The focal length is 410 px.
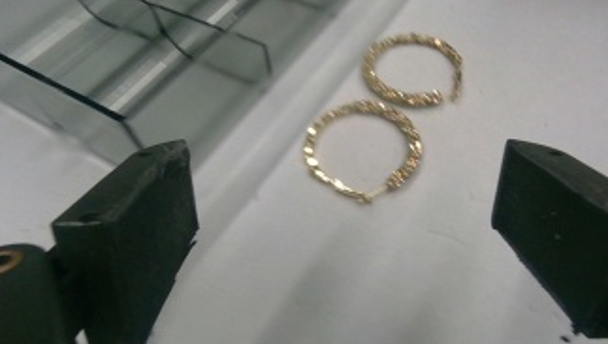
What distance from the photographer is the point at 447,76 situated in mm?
175

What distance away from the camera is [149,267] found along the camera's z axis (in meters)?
0.08

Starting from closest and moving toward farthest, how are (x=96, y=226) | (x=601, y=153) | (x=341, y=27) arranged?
(x=96, y=226)
(x=601, y=153)
(x=341, y=27)

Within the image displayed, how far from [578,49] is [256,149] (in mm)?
148

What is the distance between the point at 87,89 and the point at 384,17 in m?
0.14

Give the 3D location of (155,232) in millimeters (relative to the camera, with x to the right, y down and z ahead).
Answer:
(-29, 12, 82)

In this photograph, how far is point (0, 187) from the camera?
0.16 meters

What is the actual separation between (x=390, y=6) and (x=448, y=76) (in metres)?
0.06

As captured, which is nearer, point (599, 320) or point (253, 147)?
point (599, 320)

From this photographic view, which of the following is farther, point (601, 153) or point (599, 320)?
point (601, 153)

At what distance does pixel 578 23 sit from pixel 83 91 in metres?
0.23

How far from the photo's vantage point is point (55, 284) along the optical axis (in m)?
0.06

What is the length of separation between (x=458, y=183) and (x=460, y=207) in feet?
0.03

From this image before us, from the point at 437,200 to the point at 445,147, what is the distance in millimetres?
24

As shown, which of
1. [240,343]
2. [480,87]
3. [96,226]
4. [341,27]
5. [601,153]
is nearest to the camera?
[96,226]

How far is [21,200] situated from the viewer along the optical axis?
0.16m

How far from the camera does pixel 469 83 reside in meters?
0.17

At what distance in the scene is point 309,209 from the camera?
144 millimetres

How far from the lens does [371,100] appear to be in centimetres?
17.1

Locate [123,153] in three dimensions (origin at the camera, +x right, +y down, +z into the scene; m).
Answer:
(-0.072, -0.007, 0.166)

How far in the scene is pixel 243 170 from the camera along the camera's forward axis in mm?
156

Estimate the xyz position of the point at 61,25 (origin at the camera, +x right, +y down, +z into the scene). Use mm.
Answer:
(-125, -75, 219)

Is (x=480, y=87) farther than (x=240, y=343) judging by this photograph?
Yes
